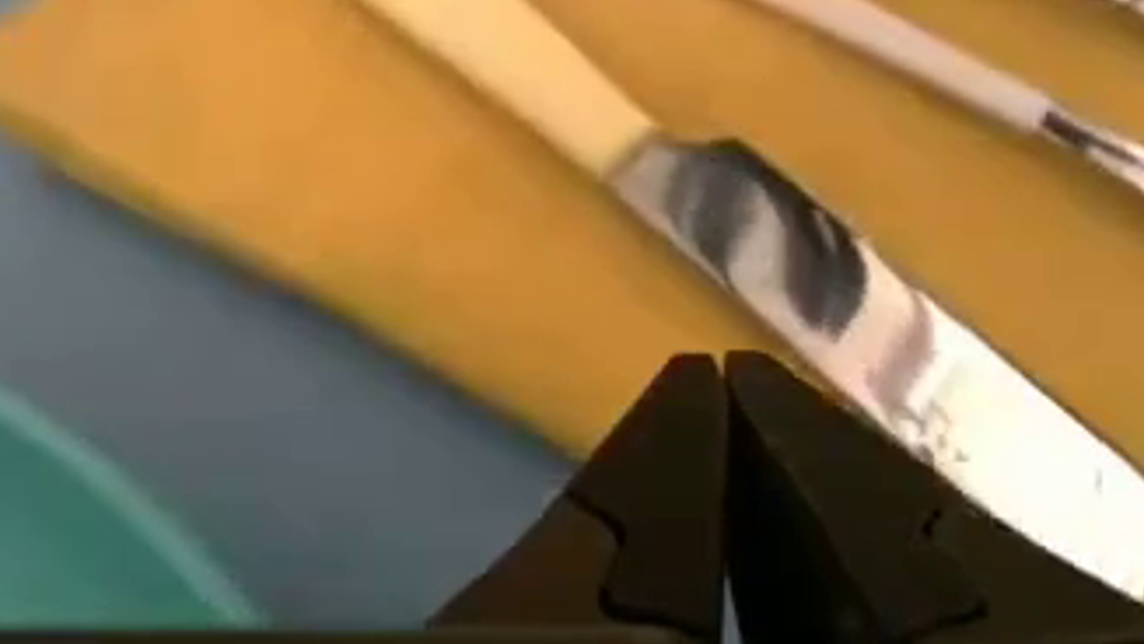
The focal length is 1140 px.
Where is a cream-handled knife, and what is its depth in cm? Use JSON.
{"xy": [865, 330], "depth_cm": 12.3}
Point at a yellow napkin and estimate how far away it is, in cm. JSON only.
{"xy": [204, 85], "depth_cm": 15.4}
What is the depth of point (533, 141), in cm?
14.5
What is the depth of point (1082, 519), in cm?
11.1
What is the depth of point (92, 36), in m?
0.159
